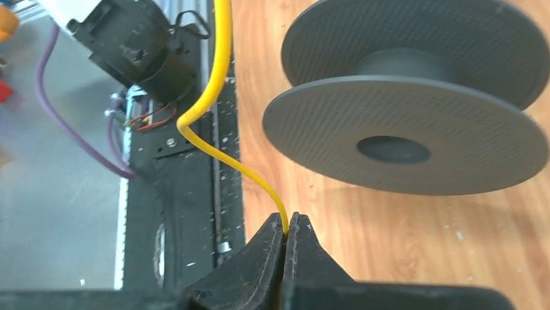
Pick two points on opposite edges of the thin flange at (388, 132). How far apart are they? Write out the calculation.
True span: about 18.1 cm
Opposite edges: (264, 117), (548, 153)
Apparent span = sqrt((548 - 264)^2 + (153 - 117)^2) = 286 px
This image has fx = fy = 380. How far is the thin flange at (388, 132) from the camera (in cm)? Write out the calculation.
Distance from the camera = focal length * true span / apparent span = 380 * 18.1 / 286 = 24.0 cm
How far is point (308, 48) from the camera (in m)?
0.284
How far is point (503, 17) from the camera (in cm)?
21.5
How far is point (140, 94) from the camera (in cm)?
52.6
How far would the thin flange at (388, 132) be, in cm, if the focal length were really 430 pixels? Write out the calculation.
Distance from the camera = focal length * true span / apparent span = 430 * 18.1 / 286 = 27.2 cm
